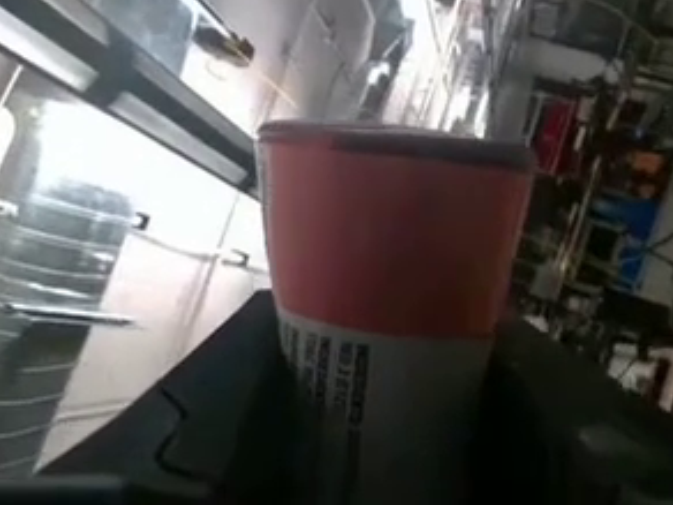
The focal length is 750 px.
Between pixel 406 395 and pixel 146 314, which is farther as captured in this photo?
pixel 146 314

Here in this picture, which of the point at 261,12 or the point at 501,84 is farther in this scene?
the point at 501,84

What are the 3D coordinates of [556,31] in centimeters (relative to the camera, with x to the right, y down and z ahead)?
(159.4, -160.8, 538.9)

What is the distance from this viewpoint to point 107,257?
275.0 cm

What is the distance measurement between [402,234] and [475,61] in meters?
5.714

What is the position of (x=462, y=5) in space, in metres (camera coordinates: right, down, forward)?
(0.906, -1.787, 5.340)

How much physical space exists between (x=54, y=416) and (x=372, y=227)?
2960mm

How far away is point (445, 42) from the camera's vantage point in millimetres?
5331

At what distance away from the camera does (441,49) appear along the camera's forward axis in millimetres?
5308

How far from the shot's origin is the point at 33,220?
93.98 inches

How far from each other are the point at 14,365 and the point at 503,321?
8.834 ft

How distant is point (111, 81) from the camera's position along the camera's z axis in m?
2.139

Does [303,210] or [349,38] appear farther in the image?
[349,38]

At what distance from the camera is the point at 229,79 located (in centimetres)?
350.9

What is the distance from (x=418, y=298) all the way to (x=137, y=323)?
321.2 centimetres

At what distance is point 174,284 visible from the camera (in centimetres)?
334.2

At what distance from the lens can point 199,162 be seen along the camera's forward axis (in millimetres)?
2752
